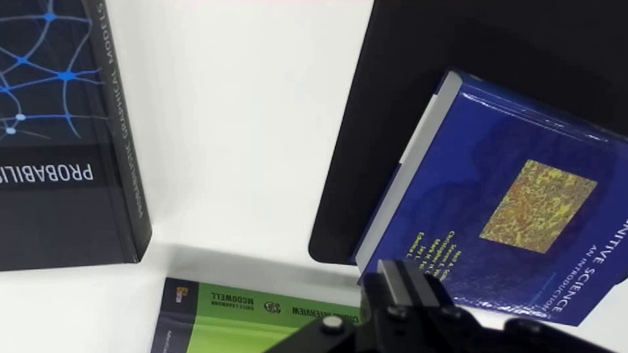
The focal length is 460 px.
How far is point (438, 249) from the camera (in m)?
0.385
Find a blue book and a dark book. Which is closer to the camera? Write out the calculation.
Blue book: pixel (530, 205), depth ≈ 37.4 cm
Dark book: pixel (18, 193), depth ≈ 29.7 cm
Compare the depths: 29.7 < 37.4
Answer: dark book
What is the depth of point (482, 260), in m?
0.400
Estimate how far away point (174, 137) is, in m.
0.339
